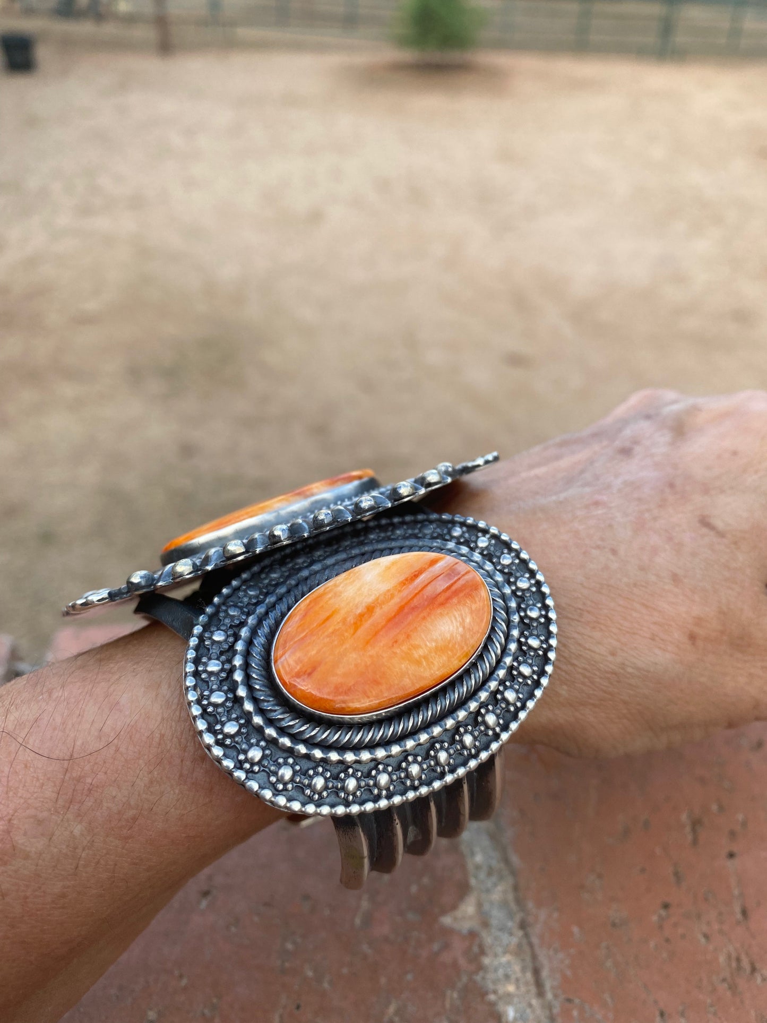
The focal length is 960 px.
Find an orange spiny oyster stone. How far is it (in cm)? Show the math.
Position in the image: (382, 633)
Edges: (278, 678), (487, 588)
Span in the image = sqrt((487 - 278)^2 + (678 - 588)^2) = 228 px
Real span ≈ 4.3 cm
Distance = focal length * real span / span in the image = 960 * 4.3 / 228 = 18.1 cm
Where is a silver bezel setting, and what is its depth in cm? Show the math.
Position in the image: (278, 534)
Edges: (63, 611), (496, 457)
Span in the image = sqrt((496 - 63)^2 + (611 - 457)^2) = 460 px
Real span ≈ 9.1 cm
Distance = focal length * real span / span in the image = 960 * 9.1 / 460 = 19.0 cm
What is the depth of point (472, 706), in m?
0.184
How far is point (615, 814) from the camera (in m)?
0.233
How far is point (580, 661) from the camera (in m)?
0.214
